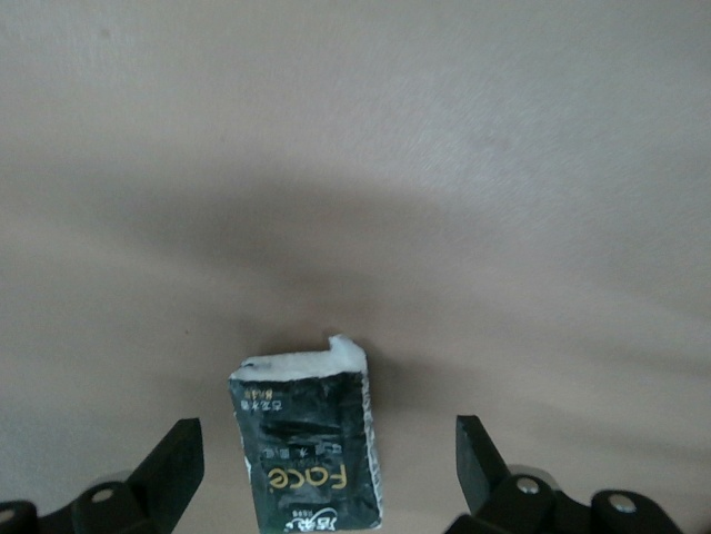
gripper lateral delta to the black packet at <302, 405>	1.0 cm to the left
